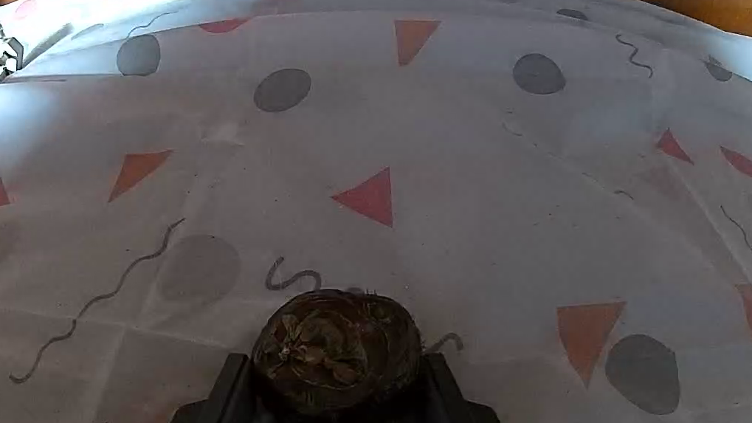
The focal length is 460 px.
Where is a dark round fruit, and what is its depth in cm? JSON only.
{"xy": [337, 356], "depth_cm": 10.6}
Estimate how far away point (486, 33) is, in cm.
22.3
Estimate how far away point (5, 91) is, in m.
0.225
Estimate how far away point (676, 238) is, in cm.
15.2
